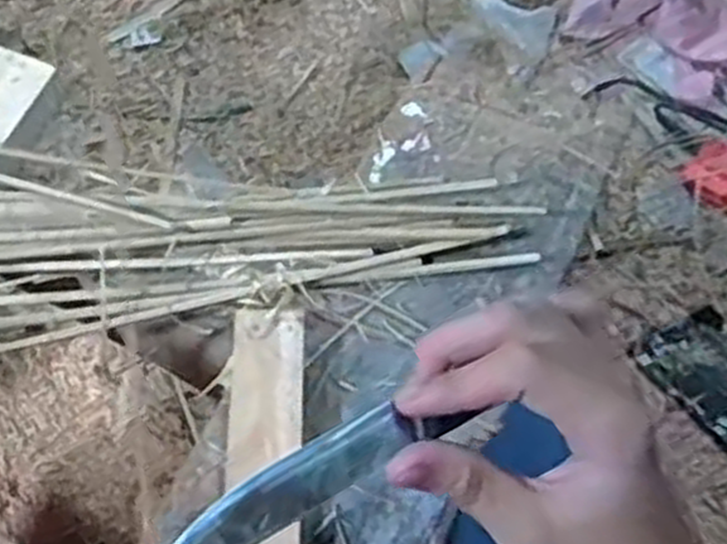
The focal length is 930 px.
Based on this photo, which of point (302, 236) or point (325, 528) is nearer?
point (325, 528)

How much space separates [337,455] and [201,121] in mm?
959

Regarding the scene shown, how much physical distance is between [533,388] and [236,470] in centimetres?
17.6

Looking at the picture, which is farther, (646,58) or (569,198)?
(646,58)

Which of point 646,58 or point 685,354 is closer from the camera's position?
point 685,354

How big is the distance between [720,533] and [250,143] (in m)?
0.695

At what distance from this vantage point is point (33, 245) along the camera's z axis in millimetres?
485

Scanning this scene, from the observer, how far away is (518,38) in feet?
4.360

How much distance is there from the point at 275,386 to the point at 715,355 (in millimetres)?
784

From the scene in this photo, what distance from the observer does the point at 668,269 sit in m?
1.167

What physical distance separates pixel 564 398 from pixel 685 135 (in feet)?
3.310

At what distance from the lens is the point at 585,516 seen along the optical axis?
1.124 feet

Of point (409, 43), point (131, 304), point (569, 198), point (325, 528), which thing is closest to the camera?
point (325, 528)

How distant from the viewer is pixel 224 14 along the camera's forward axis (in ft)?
4.340

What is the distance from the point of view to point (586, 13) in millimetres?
1331

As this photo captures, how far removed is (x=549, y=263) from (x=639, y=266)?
677 mm

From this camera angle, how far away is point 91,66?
122.8cm

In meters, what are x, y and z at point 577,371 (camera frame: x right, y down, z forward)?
(0.072, 0.035, 0.337)

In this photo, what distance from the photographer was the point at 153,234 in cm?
49.0

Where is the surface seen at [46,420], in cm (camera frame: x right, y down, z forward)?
(-33.4, 15.7, 94.6)

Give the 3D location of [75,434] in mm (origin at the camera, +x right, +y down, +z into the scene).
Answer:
(-301, 170, 942)

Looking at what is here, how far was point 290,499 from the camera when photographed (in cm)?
30.2

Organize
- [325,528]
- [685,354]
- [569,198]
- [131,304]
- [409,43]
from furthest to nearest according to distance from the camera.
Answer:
1. [409,43]
2. [685,354]
3. [569,198]
4. [131,304]
5. [325,528]
